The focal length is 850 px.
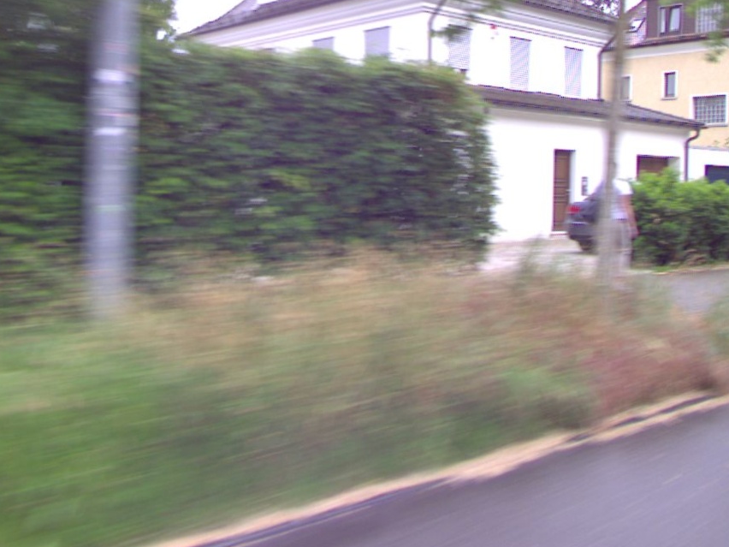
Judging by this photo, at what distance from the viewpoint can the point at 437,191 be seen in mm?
10433

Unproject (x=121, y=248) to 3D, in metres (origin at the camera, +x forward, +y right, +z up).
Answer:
(7.24, -2.11, 0.20)

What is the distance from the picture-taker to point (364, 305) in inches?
229

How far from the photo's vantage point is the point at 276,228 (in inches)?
352

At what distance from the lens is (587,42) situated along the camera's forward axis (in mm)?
25818

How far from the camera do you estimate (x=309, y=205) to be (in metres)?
9.11

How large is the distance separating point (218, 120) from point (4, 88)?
2466 millimetres

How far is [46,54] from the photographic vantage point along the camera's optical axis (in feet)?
26.8

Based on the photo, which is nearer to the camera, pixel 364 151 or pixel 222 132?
pixel 222 132

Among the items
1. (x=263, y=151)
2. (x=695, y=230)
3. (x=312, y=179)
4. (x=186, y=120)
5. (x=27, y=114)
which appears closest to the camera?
(x=27, y=114)

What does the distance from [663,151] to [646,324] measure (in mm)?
20953

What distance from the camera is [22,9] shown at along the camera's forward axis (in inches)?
260

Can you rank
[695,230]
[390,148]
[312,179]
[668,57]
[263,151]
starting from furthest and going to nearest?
[668,57]
[695,230]
[390,148]
[312,179]
[263,151]

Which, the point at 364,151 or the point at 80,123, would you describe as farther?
the point at 364,151

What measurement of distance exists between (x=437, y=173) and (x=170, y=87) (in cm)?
351

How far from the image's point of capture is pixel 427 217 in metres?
10.5

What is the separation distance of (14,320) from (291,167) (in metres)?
3.20

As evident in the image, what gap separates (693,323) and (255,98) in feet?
14.9

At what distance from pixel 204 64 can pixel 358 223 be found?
8.39 ft

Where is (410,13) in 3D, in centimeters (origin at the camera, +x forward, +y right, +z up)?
(2142, 115, 639)

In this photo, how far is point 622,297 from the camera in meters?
8.45

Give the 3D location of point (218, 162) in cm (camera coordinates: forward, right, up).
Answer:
(832, -146, 106)

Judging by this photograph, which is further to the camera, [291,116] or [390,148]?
[390,148]
